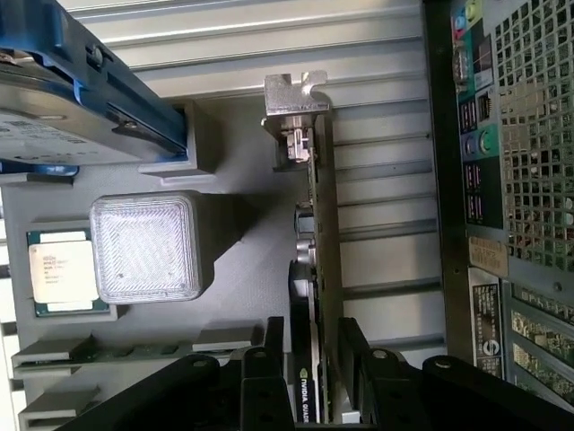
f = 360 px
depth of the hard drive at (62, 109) 4.3 in
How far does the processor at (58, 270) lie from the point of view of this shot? 8.4 in
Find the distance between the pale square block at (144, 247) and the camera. 3.5 in
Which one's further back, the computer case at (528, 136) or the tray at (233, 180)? the tray
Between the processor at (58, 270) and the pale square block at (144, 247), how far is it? 6.4 in
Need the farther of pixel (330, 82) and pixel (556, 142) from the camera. pixel (330, 82)
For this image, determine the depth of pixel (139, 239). 3.5 in
